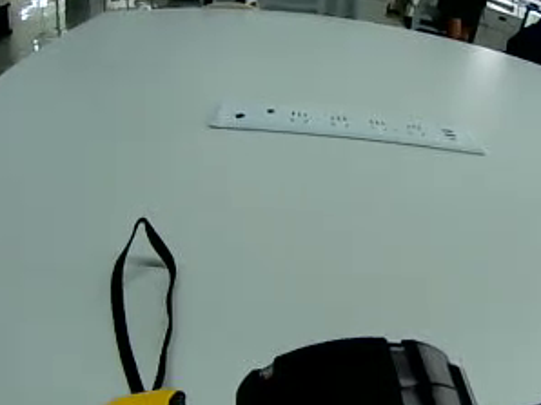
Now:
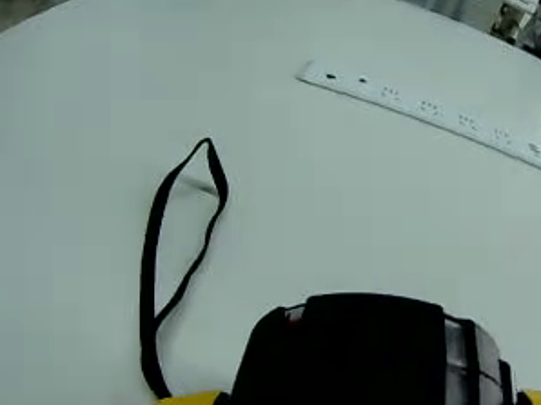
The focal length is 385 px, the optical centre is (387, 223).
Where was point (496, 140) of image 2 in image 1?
[412, 134]
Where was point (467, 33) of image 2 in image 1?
[363, 29]
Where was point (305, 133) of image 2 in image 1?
[230, 181]
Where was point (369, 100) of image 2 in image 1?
[281, 130]
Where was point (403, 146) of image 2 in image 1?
[324, 167]
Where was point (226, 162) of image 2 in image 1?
[165, 237]
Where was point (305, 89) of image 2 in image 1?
[220, 135]
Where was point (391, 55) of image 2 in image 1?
[293, 74]
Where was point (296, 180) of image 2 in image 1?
[234, 231]
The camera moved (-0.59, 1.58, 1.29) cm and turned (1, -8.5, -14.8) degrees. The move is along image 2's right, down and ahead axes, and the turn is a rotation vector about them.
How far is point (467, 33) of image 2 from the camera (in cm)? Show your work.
Same point in image 1: (363, 29)
Lens distortion: too large to triangulate
Depth: about 75.7 cm
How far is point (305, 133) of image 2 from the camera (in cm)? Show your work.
Same point in image 1: (230, 181)
Lens distortion: too large to triangulate
Depth: about 27.9 cm
